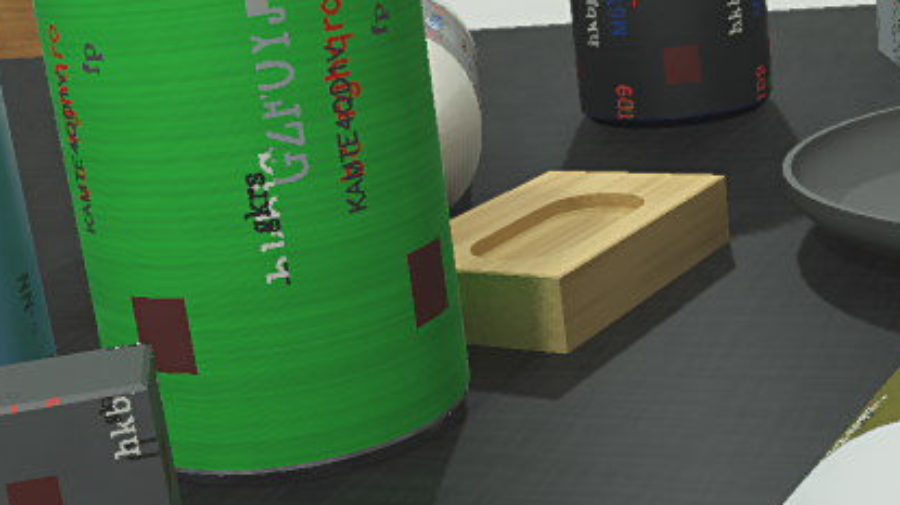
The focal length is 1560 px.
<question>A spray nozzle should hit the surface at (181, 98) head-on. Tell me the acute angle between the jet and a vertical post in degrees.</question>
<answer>90</answer>
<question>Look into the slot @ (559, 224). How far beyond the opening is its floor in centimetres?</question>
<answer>0.4</answer>
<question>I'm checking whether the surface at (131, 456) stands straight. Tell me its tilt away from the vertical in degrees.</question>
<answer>0</answer>
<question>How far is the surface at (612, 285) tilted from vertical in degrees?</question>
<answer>0</answer>
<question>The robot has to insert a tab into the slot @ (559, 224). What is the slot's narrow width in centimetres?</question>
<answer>2.7</answer>
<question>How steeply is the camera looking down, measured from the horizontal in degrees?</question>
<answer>15</answer>
